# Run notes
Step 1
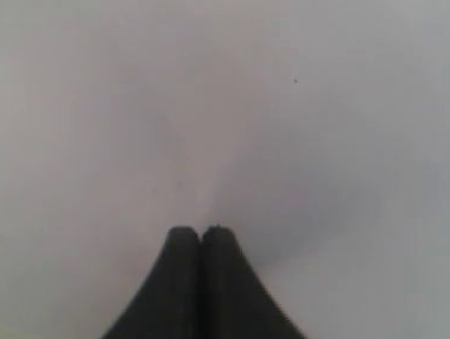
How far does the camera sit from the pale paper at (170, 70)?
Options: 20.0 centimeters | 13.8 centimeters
13.8 centimeters
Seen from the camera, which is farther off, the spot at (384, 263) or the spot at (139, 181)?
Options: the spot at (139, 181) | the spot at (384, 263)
the spot at (384, 263)
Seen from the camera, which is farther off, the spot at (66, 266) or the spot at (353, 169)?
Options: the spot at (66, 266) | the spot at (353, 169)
the spot at (353, 169)
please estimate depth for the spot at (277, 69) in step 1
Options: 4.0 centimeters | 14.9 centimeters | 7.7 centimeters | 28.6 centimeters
14.9 centimeters
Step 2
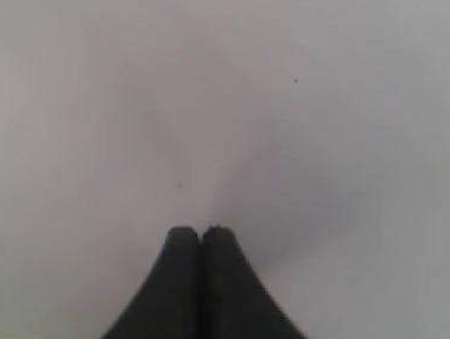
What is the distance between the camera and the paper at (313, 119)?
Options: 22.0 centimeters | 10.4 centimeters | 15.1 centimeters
15.1 centimeters
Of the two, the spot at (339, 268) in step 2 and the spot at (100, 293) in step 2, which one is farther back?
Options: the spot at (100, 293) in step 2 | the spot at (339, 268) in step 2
the spot at (339, 268) in step 2
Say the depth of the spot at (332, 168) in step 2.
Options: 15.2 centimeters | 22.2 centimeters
15.2 centimeters
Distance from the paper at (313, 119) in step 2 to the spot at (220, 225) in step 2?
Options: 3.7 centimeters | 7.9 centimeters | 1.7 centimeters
3.7 centimeters
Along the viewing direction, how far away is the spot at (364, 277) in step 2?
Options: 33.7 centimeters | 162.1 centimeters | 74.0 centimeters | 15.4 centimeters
15.4 centimeters
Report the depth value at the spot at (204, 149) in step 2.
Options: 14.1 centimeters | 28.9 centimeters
14.1 centimeters
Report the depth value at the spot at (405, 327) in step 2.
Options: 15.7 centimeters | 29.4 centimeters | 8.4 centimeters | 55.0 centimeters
15.7 centimeters
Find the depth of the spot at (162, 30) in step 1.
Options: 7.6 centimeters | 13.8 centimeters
13.8 centimeters
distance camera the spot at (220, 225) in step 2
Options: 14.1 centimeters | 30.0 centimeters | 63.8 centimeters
14.1 centimeters
